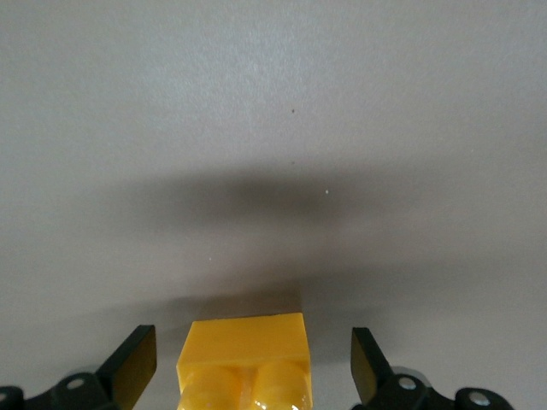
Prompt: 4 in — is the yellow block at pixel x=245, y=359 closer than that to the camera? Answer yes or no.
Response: no

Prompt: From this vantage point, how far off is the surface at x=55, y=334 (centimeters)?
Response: 18.1 cm

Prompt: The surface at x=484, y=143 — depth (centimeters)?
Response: 16.8 cm

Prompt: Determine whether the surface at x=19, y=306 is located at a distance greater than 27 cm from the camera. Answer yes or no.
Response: no

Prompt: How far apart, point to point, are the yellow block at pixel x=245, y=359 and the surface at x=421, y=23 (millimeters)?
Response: 177 mm

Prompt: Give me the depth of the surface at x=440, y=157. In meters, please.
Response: 0.169 m

